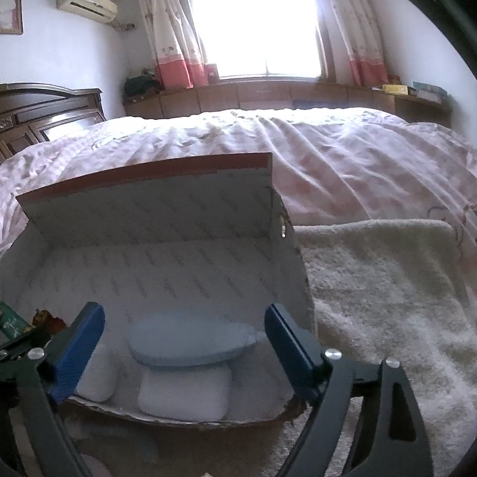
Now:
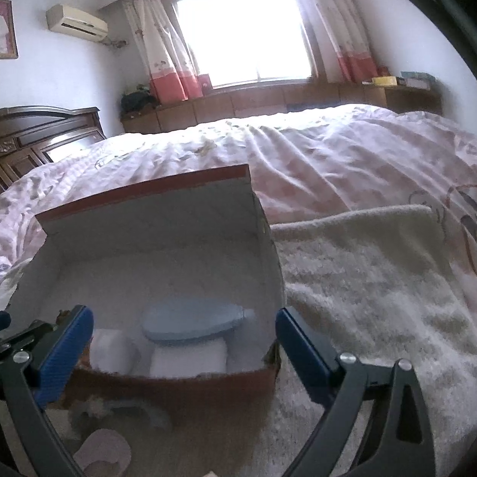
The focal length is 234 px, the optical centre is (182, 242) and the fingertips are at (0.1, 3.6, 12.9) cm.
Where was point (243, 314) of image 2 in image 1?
[255, 338]
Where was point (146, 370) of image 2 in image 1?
[133, 396]
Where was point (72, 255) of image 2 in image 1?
[58, 242]
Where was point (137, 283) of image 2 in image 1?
[128, 282]
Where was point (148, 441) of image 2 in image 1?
[132, 469]
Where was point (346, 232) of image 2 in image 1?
[367, 242]
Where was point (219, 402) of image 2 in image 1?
[217, 436]
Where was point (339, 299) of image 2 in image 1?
[358, 320]
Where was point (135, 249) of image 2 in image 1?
[128, 240]
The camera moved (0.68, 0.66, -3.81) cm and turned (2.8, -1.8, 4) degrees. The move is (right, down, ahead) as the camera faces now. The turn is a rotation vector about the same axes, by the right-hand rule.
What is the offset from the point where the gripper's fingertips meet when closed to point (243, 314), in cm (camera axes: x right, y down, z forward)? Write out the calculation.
In image 1: (255, 338)
Lens distortion: too large to triangulate
Depth by eye ≈ 15.6 cm
Right of the camera ≈ 4.3 cm
Down from the camera ≈ 5.1 cm
From the fingertips = (right, down, depth) − fingertips = (4.3, 5.1, 15.6) − (0.1, 3.6, 12.9) = (4.2, 1.5, 2.7) cm
Between the fingers? no
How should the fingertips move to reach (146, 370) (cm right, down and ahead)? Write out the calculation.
In image 1: (133, 396)
Lens distortion: too large to triangulate
Depth by eye ≈ 16.8 cm
Right of the camera ≈ -3.0 cm
Down from the camera ≈ 10.4 cm
From the fingertips = (right, down, depth) − fingertips = (-3.0, 10.4, 16.8) − (0.1, 3.6, 12.9) = (-3.1, 6.8, 3.9) cm
Between the fingers? no
